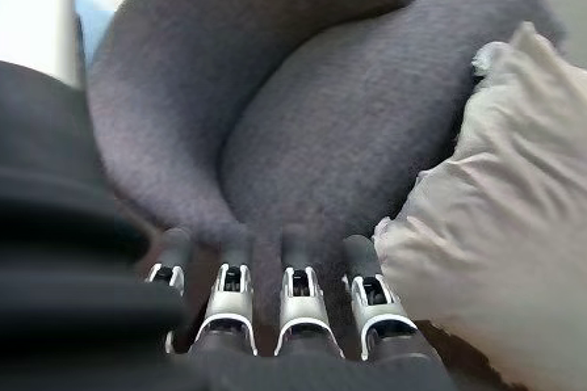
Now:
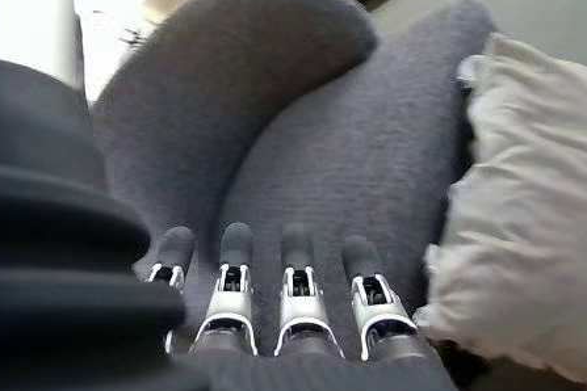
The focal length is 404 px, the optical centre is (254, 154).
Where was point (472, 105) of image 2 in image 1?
[473, 96]
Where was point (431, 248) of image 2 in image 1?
[385, 221]
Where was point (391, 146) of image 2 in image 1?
[383, 118]
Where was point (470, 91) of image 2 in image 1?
[481, 79]
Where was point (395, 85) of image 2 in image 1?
[413, 52]
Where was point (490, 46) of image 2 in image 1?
[517, 35]
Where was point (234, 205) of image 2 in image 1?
[246, 125]
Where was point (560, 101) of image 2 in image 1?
[553, 119]
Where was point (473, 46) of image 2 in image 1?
[504, 29]
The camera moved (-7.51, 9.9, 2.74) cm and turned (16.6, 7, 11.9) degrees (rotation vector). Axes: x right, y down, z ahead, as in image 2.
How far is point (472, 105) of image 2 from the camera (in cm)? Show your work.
In image 1: (473, 96)
Lens distortion: small
Corrected for the turn = (473, 96) rotated by (-16.6, -7, -11.9) degrees = (407, 177)
Parallax in y = 177 - 105 = 72 px
Pixels from centre = 177 - 154 = 23 px
Depth = (focal length * move down - pixels from centre * move ahead) / parallax = (404 * 9.9 - 23 * 2.74) / 72 = (3999.6 - 63.02) / 72 = 3936.58 / 72 = 54.7 cm
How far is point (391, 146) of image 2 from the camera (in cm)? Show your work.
In image 1: (383, 118)
Lens distortion: small
Corrected for the turn = (383, 118) rotated by (-16.6, -7, -11.9) degrees = (333, 214)
Parallax in y = 214 - 146 = 68 px
Pixels from centre = 214 - 154 = 60 px
Depth = (focal length * move down - pixels from centre * move ahead) / parallax = (404 * 9.9 - 60 * 2.74) / 68 = (3999.6 - 164.4) / 68 = 3835.2 / 68 = 56.4 cm
